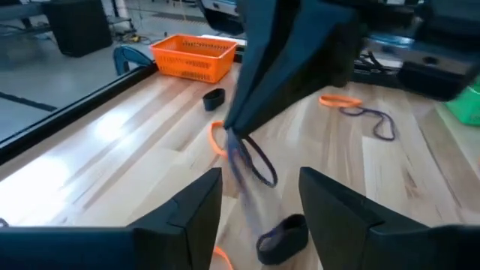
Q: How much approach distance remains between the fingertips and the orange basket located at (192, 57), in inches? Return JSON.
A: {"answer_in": 15.1}
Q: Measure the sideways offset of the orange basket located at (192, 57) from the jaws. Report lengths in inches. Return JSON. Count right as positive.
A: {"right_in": -4.1}
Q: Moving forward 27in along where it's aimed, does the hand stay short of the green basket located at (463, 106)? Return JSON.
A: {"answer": false}
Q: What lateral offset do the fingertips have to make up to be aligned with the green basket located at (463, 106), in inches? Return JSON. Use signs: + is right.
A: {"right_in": 13.6}
